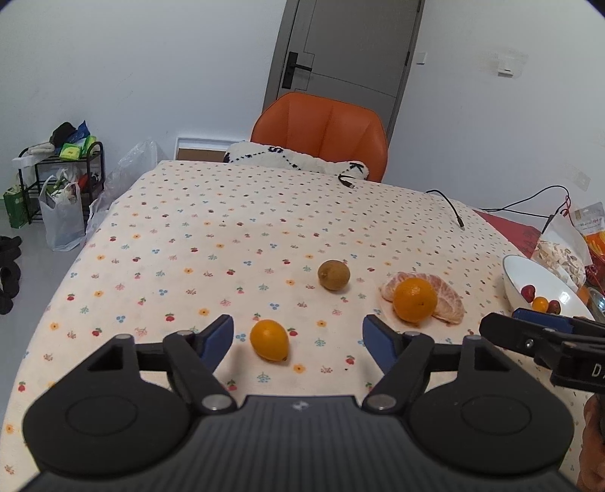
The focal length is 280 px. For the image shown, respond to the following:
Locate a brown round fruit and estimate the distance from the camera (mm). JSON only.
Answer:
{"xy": [334, 275], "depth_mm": 241}

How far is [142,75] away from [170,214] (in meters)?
1.560

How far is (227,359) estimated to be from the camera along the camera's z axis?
16.8 cm

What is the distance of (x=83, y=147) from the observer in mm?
1210

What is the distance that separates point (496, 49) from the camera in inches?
32.39

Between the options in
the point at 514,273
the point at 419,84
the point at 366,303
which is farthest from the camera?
the point at 419,84

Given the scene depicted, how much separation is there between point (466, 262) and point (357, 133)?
2.366 feet

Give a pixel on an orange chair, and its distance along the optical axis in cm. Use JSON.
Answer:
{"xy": [321, 133], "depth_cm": 96.7}

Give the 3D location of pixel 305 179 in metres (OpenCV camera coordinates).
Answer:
(0.010, -0.136, 0.508)

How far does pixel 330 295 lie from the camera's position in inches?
9.61

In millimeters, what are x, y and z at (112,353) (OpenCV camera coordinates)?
(-65, 35, 77)

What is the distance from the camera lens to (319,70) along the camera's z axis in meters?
1.451

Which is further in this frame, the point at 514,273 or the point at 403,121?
the point at 403,121

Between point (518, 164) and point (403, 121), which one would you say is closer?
point (518, 164)

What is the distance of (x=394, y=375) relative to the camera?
2.83 inches

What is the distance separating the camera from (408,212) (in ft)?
1.578

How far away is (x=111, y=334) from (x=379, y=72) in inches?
76.54

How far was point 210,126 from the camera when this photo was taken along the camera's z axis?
1522 millimetres

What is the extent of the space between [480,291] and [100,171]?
77.90 inches

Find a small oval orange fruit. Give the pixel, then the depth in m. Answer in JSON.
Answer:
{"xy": [269, 339], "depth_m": 0.169}
